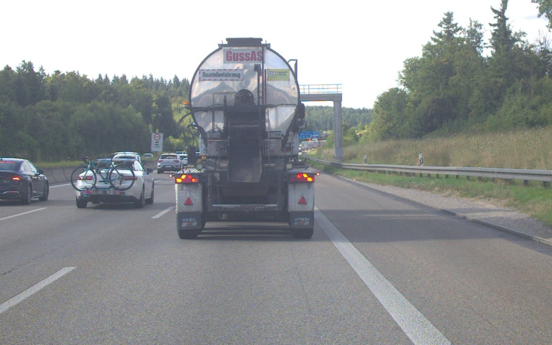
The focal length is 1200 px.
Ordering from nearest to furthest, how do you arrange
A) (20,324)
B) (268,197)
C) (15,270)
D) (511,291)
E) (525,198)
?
(20,324)
(511,291)
(15,270)
(268,197)
(525,198)

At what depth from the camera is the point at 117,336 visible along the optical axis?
999 centimetres

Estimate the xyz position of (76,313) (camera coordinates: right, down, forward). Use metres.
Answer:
(-1.91, 1.34, 11.47)

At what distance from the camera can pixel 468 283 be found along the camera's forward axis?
559 inches

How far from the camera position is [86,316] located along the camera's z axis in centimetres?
1120

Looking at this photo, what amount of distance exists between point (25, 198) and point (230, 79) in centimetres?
1490

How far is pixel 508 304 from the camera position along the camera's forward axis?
12197 millimetres

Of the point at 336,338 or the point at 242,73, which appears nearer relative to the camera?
the point at 336,338

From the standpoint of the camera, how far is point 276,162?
20750mm

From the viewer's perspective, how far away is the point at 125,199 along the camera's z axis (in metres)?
31.6

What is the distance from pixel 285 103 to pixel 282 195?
1640mm

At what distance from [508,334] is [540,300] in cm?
257

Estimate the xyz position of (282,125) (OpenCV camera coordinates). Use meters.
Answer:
(0.12, -0.83, 21.19)

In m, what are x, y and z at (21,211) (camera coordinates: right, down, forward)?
(-6.58, 0.99, 30.84)

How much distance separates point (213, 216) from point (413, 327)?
10842 millimetres

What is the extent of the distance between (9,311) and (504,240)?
11340mm

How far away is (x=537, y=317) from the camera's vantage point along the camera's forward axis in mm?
11220

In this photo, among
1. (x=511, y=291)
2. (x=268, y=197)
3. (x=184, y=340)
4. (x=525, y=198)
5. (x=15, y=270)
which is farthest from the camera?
(x=525, y=198)

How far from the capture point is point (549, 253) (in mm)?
18603

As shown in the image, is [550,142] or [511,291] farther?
[550,142]

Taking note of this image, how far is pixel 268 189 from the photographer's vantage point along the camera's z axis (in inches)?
812

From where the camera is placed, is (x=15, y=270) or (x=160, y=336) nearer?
(x=160, y=336)

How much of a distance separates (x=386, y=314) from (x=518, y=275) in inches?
162
